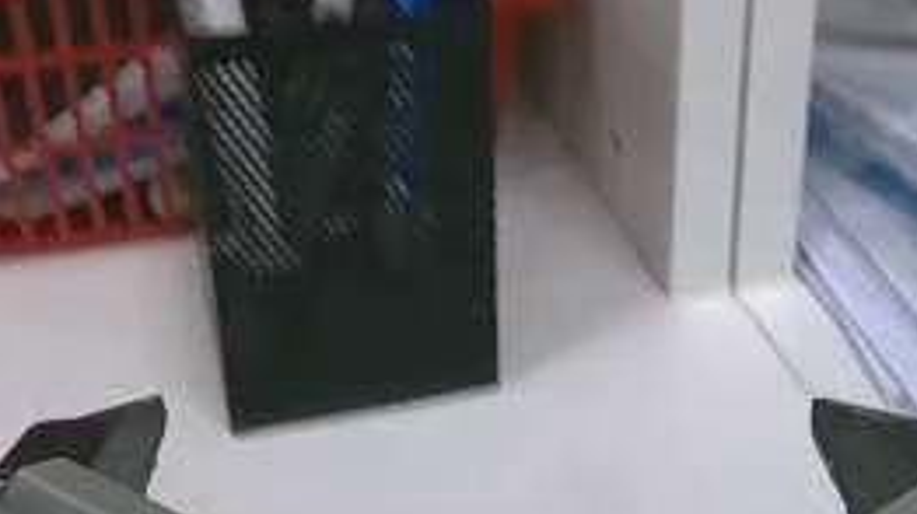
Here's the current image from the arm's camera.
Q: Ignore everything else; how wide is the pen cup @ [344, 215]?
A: 7.2 cm.
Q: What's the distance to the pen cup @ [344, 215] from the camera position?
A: 32.6 cm.
